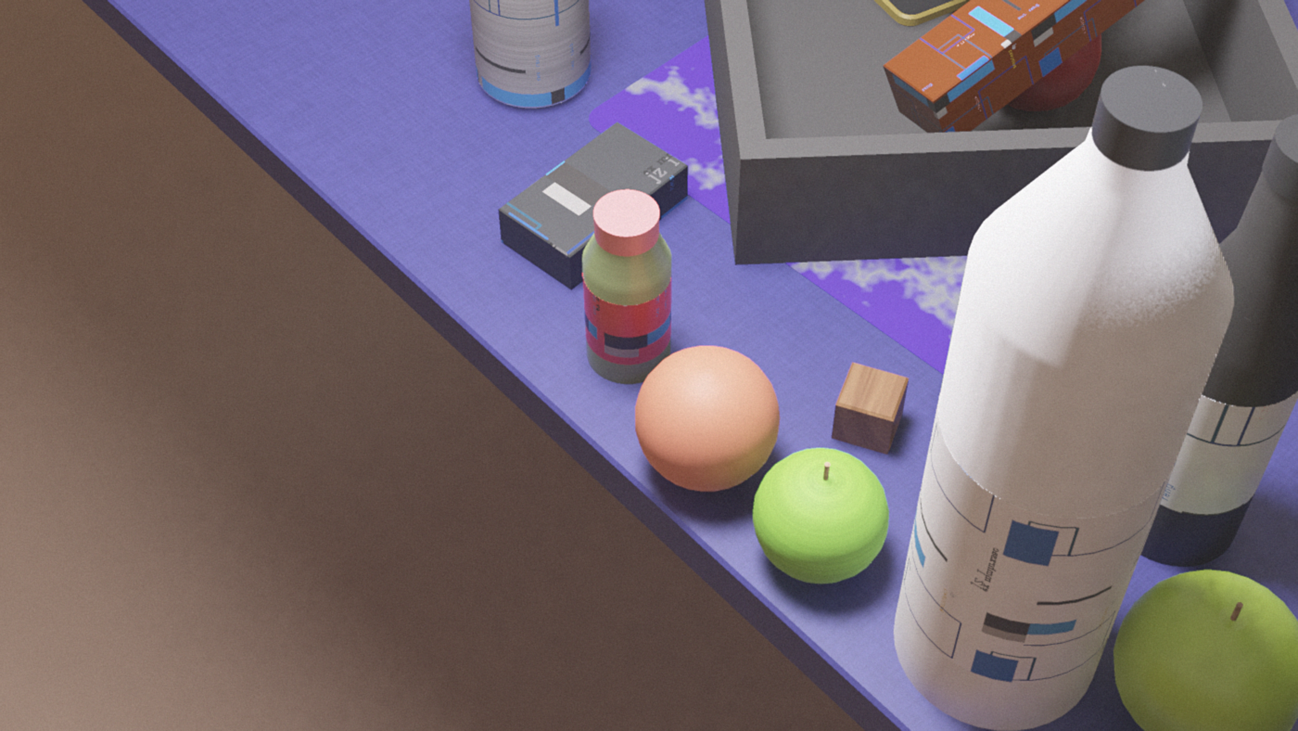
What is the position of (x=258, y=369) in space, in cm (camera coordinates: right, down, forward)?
(-43.2, 0.5, 191.7)

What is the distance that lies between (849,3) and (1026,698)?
0.48m

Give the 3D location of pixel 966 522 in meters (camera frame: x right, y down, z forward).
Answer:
(0.117, 0.058, 0.642)

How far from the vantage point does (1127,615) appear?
0.71 meters

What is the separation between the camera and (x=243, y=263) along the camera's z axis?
6.629 ft

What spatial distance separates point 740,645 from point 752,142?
920 mm

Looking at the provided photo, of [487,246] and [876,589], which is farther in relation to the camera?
[487,246]

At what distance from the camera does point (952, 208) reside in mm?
880

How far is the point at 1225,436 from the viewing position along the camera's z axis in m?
0.71

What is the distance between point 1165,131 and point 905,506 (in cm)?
32.4

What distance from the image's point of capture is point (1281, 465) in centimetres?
82.1

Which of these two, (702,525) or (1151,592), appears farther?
(702,525)

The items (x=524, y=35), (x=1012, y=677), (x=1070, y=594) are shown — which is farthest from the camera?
(x=524, y=35)

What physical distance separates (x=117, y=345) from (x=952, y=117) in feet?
4.28

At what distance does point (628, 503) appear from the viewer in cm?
83.4

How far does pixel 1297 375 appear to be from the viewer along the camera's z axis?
0.69 metres

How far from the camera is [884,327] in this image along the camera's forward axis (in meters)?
0.88
